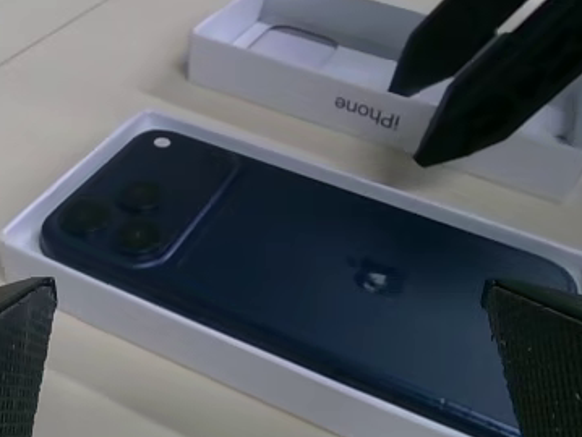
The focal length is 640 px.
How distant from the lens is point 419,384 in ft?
0.56

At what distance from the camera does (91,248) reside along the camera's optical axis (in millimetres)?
194

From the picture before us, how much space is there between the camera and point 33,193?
0.24 m

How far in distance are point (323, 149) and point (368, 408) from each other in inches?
5.84

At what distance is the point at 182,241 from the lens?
20.1 cm

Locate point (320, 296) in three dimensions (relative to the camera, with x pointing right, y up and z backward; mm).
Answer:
(9, -24, -193)

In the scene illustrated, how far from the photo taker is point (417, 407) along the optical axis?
6.61 inches

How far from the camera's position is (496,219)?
0.868ft

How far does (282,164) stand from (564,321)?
17.1 cm

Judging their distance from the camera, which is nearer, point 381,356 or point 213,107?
point 381,356

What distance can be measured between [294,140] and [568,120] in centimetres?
13.7

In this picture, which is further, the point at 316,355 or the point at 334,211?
the point at 334,211

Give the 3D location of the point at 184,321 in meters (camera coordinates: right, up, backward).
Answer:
(-0.030, -0.029, -0.178)

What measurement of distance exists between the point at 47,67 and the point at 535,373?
28.8 centimetres

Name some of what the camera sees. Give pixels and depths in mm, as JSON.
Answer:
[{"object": "upturned lid", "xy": [375, 102], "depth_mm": 290}]

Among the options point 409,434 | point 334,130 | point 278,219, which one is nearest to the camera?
point 409,434

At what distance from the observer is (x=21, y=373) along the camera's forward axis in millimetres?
82

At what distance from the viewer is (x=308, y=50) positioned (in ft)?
1.18
